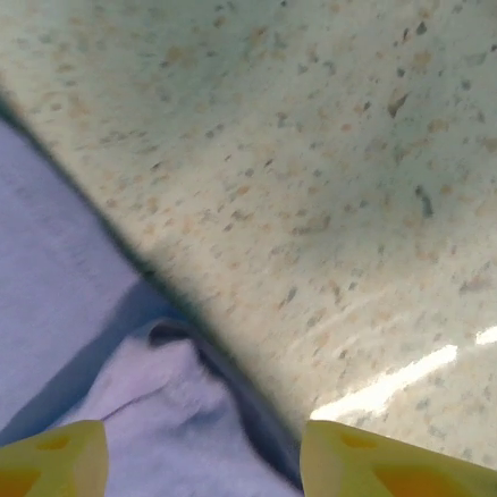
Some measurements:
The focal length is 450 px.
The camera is 11.8 centimeters above the floor.
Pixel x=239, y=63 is 0.0 centimeters above the floor.
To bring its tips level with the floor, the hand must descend 5.0 centimeters.
